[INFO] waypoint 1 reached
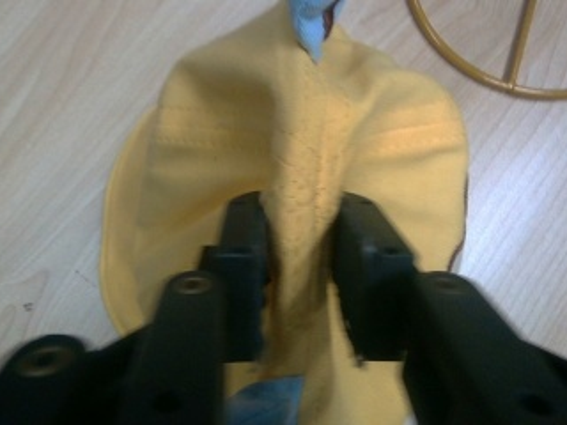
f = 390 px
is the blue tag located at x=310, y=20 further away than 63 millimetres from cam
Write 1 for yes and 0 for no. 1
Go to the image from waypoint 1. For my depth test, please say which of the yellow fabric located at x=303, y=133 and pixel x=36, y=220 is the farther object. Pixel x=36, y=220
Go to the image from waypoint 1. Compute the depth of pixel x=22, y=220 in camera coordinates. 208 millimetres
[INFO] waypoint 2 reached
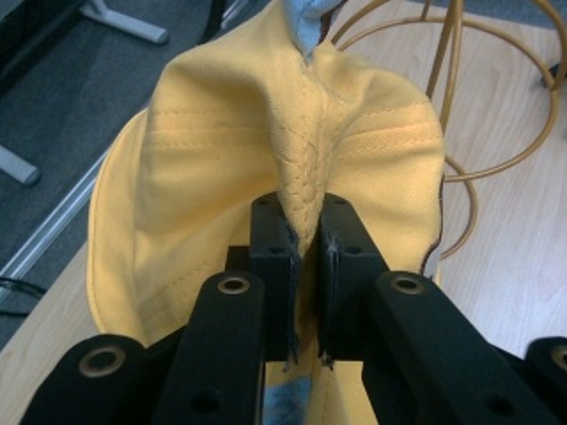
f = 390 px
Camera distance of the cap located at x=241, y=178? 133 millimetres
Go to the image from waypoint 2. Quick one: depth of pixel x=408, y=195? 135 millimetres
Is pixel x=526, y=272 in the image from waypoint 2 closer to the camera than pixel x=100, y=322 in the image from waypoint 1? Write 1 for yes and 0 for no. 0
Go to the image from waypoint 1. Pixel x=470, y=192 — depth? 222 millimetres
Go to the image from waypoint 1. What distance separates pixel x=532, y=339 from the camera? 210 millimetres
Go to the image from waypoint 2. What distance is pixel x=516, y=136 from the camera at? 464 millimetres
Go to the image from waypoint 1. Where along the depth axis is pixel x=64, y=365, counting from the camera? 54 millimetres
